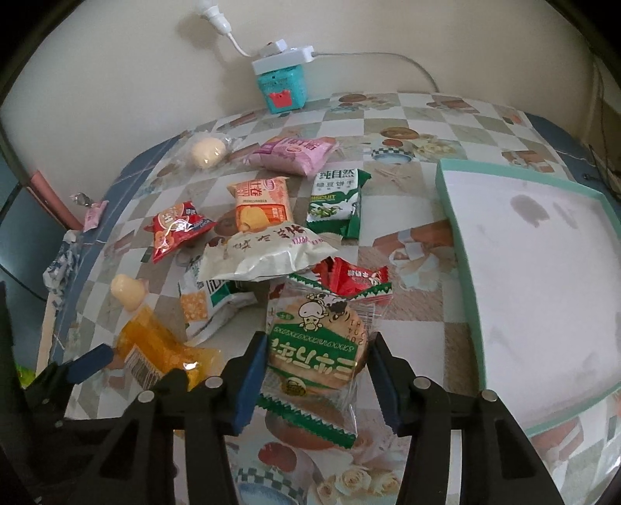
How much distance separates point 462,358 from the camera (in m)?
0.132

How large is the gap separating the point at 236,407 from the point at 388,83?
21.53 inches

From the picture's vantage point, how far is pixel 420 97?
330mm

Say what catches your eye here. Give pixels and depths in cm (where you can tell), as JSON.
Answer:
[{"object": "biscuit pack", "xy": [318, 350], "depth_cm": 10.2}, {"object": "tablecloth", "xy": [408, 311], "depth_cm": 15.8}, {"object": "tray", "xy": [543, 280]}]

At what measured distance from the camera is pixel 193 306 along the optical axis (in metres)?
0.168

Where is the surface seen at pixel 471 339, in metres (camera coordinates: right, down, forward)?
(0.102, 0.043, 0.127)

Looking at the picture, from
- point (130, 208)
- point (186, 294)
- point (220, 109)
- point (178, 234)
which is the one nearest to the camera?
point (186, 294)

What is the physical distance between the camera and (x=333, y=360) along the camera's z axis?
0.098m

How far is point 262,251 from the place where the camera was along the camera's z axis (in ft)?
0.436

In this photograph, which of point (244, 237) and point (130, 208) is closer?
point (244, 237)

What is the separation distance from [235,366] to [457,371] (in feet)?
0.447

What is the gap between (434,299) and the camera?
0.157 meters

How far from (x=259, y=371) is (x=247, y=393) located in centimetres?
1.7

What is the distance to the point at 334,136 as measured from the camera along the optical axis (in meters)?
0.292

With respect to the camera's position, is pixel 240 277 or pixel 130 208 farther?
pixel 130 208

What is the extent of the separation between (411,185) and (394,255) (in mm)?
89

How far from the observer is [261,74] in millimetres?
327

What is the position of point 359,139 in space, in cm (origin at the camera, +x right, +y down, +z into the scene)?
(6.0, -17.8, 27.7)
